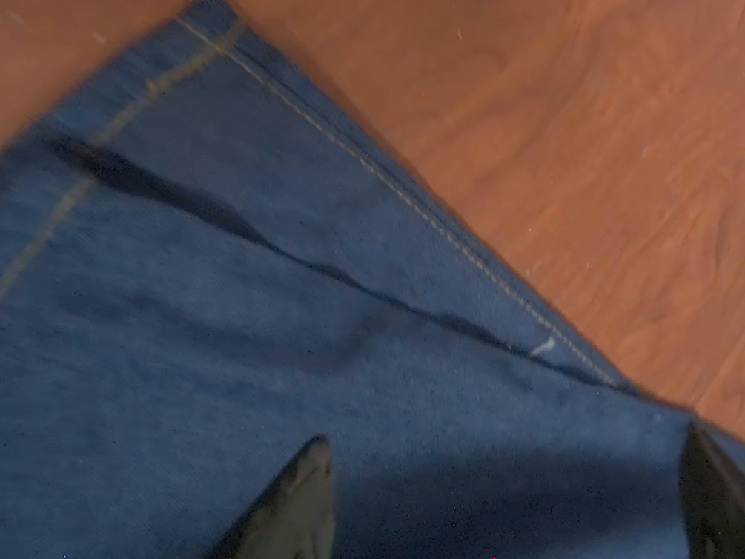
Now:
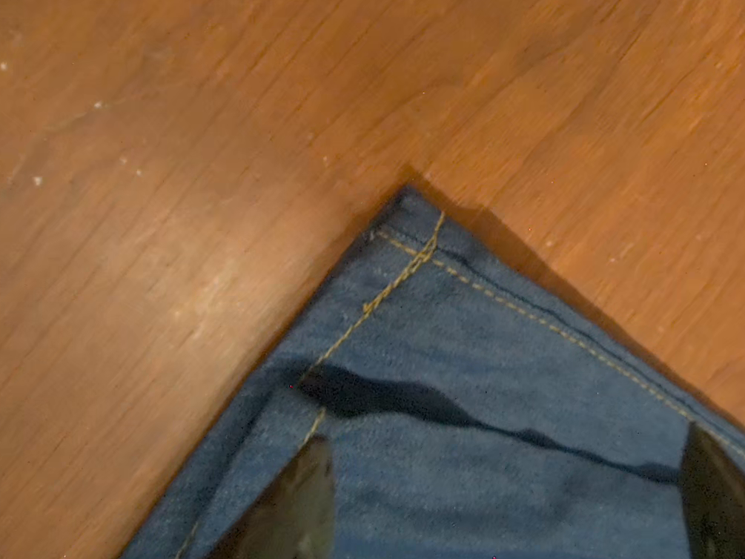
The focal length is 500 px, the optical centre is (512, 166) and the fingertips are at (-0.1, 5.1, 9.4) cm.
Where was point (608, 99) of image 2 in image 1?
[537, 151]
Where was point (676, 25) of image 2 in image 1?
[584, 108]
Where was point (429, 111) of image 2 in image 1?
[413, 135]
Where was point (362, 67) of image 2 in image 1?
[372, 94]
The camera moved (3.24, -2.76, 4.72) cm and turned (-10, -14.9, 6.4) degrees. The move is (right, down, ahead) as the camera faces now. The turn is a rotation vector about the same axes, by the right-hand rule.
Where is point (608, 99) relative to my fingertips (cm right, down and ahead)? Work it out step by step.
Match in image 1: (537, 151)
Lens distortion: small
With the camera's turn undone = (537, 151) rotated by (10, 14.9, -6.4) degrees = (667, 48)
Shift in x = 667 - 608 = 59 px
Pixels from centre = 667 - 512 = 155 px
Depth = (focal length · move right - pixels from centre · move ahead) / shift = (500 · 3.24 - 155 · 4.72) / 59 = (1620 - 731.6) / 59 = 888.4 / 59 = 15.1 cm
Right of the camera = (x - centre x) · depth / focal length = (608 - 512) · 15.1 / 500 = 2.9 cm
Down from the camera = (y - centre y) · depth / focal length = (99 - 166) · 15.1 / 500 = -2.0 cm
From the fingertips = (right, down, depth) - fingertips = (2.9, -2.0, 15.1) - (-0.1, 5.1, 9.4) = (3.0, -7.1, 5.7) cm
Between the fingers? no
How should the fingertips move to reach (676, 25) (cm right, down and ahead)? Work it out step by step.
Match in image 1: (584, 108)
Lens distortion: small
With the camera's turn undone = (584, 108) rotated by (10, 14.9, -6.4) degrees = (718, -8)
Shift in x = 718 - 676 = 42 px
Pixels from centre = 718 - 512 = 206 px
Depth = (focal length · move right - pixels from centre · move ahead) / shift = (500 · 3.24 - 206 · 4.72) / 42 = (1620 - 972.32) / 42 = 647.68 / 42 = 15.4 cm
Right of the camera ≈ 5.1 cm
Down from the camera ≈ -4.1 cm
From the fingertips = (right, down, depth) - fingertips = (5.1, -4.1, 15.4) - (-0.1, 5.1, 9.4) = (5.2, -9.2, 6.0) cm
Between the fingers? no
